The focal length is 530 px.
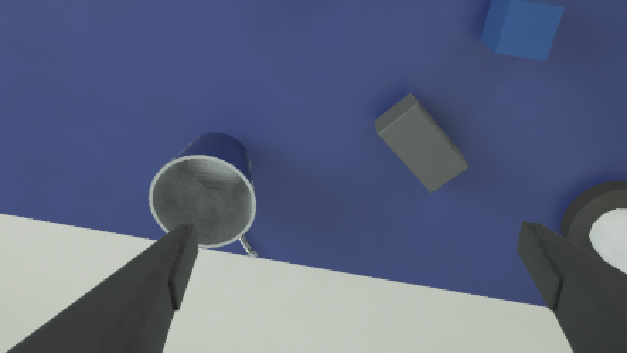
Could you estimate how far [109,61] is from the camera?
0.47m

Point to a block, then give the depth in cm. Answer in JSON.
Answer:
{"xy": [421, 143], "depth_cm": 46.9}

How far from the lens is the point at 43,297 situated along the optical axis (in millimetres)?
1380

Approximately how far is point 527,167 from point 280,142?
23.8cm

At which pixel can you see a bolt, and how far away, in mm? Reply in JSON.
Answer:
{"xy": [248, 248], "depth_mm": 551}

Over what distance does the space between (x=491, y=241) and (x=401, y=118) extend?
18.8 cm

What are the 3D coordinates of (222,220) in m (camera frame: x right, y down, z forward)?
(-0.082, 0.040, 0.486)

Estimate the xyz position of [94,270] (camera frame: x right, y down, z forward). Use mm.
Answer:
(-551, 234, 1340)

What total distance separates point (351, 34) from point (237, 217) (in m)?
0.19

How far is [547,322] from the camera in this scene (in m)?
1.42

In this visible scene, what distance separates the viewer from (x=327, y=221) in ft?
1.79

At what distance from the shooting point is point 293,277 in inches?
53.20

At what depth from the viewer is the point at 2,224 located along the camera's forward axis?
4.191 ft

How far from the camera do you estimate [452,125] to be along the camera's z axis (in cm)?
49.6

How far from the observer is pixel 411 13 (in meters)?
0.45

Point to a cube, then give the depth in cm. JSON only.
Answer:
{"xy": [521, 26], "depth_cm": 41.3}

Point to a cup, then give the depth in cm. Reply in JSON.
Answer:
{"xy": [207, 190], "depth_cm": 51.8}

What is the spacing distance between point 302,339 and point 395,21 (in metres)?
1.15
